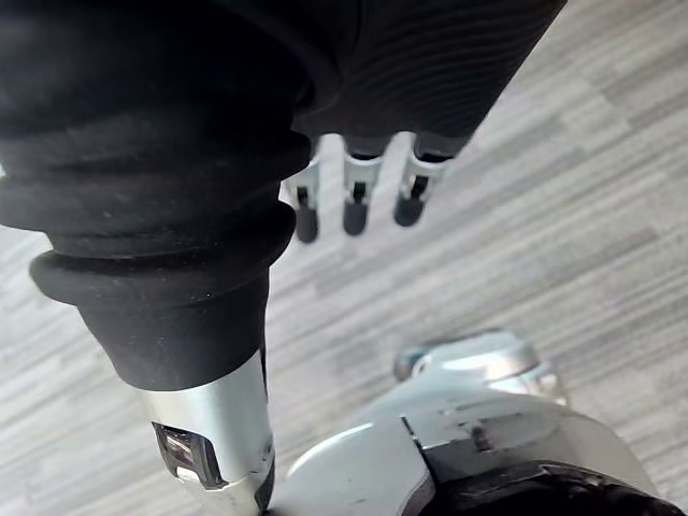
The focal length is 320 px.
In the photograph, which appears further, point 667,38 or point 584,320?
point 667,38

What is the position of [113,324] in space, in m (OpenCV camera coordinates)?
(-0.043, 0.010, 0.063)

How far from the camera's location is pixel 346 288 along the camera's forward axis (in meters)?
0.559

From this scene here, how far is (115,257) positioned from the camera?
5.4cm

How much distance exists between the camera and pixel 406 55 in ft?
0.198

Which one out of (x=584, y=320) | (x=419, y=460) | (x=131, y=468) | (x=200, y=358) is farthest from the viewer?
(x=131, y=468)

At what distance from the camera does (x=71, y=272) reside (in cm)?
5.5

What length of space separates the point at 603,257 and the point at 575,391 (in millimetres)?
188

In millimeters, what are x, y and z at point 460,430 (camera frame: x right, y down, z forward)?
(47, 60, 123)

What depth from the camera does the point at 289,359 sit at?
0.565 meters

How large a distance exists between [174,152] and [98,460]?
847 millimetres

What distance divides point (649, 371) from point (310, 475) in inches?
20.13

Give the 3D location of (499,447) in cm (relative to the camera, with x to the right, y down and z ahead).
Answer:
(5.4, 5.8, 10.6)

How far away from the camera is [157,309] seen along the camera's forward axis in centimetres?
6.1

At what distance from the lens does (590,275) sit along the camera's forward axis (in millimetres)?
453

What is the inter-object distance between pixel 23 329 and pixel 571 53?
1274 millimetres

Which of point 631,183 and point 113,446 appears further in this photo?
point 113,446

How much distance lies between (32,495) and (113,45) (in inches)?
40.54

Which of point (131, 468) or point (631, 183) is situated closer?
point (631, 183)

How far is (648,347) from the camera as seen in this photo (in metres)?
0.417

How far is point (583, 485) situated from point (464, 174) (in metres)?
0.533

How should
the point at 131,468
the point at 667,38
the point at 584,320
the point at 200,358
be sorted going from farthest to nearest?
the point at 131,468
the point at 667,38
the point at 584,320
the point at 200,358

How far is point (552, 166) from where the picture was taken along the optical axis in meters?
0.498
